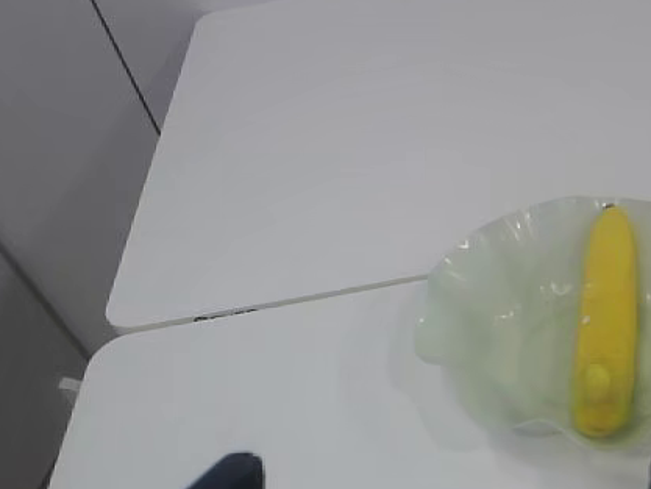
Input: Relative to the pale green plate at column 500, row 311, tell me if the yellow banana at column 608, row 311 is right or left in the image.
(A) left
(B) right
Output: B
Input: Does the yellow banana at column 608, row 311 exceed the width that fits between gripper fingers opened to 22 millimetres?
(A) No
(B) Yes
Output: B
